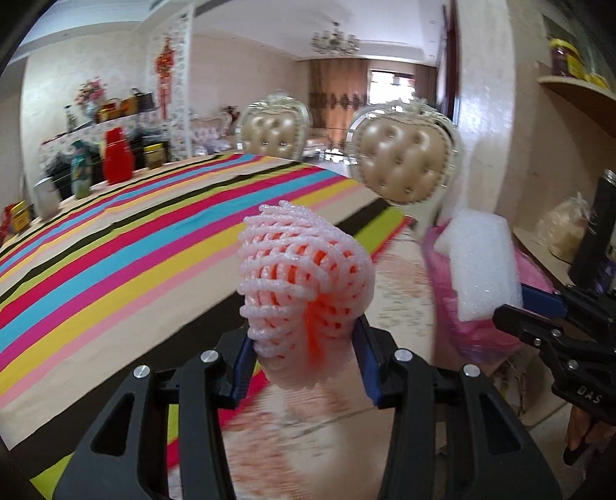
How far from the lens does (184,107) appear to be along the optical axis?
192.4 cm

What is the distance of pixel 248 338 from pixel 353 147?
1.110 metres

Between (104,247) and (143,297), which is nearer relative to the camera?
(143,297)

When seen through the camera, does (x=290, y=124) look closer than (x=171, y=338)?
No

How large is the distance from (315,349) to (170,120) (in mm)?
2995

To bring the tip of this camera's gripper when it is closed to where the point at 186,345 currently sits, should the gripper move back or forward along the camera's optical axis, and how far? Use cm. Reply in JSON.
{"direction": "forward", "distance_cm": 5.0}

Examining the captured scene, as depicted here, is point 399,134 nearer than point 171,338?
No

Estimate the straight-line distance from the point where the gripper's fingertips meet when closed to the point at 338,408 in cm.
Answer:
8.1

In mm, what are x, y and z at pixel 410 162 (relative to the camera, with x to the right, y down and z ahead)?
(447, -392, 907)

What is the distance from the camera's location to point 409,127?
884 mm

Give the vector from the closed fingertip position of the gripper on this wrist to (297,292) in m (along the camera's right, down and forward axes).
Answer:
(-0.003, -0.021, -0.049)

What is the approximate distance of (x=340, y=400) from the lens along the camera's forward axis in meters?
0.149

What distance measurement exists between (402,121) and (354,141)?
25.4 centimetres

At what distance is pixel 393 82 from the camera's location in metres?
3.946

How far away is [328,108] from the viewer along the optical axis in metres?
4.867

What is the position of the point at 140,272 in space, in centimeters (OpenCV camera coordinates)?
(-22.7, 2.5, 26.4)

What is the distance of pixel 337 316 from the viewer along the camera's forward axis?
9.8 cm

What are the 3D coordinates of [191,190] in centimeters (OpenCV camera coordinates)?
(-30.7, -16.8, 56.1)

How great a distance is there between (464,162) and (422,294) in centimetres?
90.9

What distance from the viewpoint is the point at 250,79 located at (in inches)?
135.50

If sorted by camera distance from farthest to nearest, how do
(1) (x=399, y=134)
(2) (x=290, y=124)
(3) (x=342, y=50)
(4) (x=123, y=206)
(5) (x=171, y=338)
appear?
(3) (x=342, y=50) → (2) (x=290, y=124) → (1) (x=399, y=134) → (4) (x=123, y=206) → (5) (x=171, y=338)

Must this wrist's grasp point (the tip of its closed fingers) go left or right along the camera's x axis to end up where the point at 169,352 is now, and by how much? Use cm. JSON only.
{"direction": "left", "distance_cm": 12.2}

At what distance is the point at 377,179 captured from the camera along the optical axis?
102.3cm

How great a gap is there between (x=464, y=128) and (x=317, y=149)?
3.852 meters

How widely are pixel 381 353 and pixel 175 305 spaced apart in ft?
0.717

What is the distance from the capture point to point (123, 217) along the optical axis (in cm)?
41.9

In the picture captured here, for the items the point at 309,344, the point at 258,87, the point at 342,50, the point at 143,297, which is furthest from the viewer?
the point at 258,87
